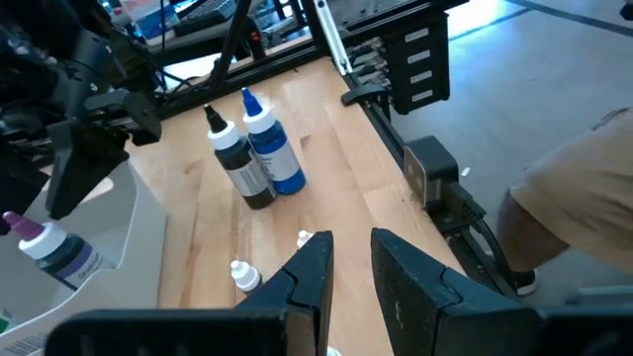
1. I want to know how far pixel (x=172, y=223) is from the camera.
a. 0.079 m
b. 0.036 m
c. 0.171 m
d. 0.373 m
d
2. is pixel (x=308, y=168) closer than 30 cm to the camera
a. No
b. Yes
a
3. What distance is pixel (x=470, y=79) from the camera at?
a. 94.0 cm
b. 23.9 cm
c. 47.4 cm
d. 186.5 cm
d
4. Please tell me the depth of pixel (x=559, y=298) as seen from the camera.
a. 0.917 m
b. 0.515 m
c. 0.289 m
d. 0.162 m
a
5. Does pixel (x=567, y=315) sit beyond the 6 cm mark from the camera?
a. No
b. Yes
a
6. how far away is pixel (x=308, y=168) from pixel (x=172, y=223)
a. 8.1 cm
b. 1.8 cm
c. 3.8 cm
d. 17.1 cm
d
